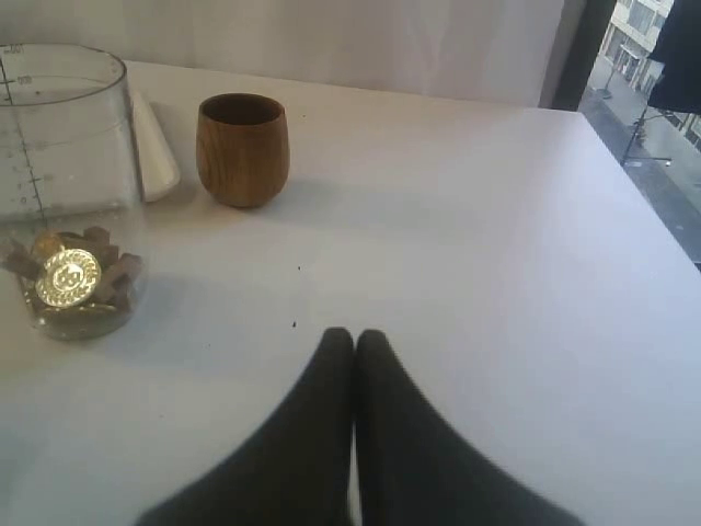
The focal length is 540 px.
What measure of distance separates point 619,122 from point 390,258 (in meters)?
2.351

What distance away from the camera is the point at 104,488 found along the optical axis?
0.255 m

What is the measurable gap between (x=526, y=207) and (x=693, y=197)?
191.0 centimetres

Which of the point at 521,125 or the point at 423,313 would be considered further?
the point at 521,125

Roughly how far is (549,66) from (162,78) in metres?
0.498

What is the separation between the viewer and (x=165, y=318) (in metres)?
0.347

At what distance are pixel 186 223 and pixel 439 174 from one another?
0.827ft

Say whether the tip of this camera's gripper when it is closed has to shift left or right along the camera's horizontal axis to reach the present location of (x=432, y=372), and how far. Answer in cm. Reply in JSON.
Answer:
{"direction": "right", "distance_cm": 4.9}

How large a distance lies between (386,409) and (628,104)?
2838 millimetres

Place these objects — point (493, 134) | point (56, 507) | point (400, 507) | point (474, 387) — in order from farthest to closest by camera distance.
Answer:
point (493, 134) → point (474, 387) → point (56, 507) → point (400, 507)

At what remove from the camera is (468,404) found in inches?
12.31

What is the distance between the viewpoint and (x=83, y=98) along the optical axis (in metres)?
0.249

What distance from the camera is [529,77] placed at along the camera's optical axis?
2.337 ft

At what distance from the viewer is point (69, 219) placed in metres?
0.280

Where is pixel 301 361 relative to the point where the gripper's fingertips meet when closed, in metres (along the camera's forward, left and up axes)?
(0.208, 0.030, -0.040)

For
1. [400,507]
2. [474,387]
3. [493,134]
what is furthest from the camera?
[493,134]

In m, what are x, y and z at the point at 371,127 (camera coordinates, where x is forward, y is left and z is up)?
(0.625, -0.026, 0.130)

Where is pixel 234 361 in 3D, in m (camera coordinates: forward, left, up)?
(0.324, 0.068, -0.073)

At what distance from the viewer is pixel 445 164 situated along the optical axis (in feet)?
1.846

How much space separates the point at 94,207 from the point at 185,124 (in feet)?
1.058

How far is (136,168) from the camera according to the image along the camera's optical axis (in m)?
0.301

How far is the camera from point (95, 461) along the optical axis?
0.265m

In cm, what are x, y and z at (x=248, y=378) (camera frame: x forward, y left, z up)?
(31.4, 5.9, -8.1)

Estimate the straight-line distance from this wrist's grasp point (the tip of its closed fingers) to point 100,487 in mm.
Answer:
197

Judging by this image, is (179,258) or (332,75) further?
(332,75)

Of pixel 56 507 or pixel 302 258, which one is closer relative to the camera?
pixel 56 507

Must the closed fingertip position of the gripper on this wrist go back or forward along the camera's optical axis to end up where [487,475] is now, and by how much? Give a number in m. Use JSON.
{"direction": "back", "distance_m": 0.053}
